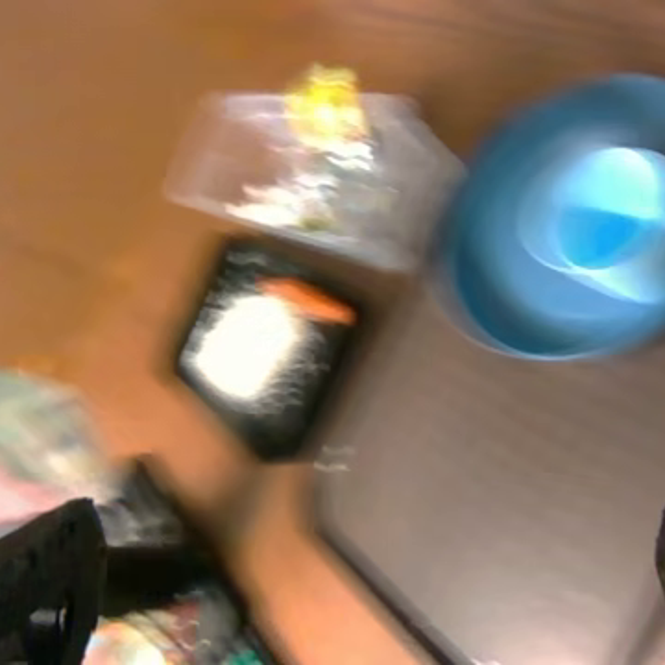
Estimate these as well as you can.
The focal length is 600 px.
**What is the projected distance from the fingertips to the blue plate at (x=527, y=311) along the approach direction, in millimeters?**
338 millimeters forward.

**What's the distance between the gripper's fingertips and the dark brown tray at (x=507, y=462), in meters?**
0.348 meters, roughly.

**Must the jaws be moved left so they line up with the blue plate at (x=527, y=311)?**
Nope.

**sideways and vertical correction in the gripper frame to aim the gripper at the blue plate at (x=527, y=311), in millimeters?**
To line the gripper up with the blue plate at (x=527, y=311) in its own frame, it should move 116 millimeters right and 101 millimeters down.

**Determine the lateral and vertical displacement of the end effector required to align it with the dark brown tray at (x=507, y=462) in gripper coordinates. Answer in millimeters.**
Move the gripper 96 millimeters right and 190 millimeters down.

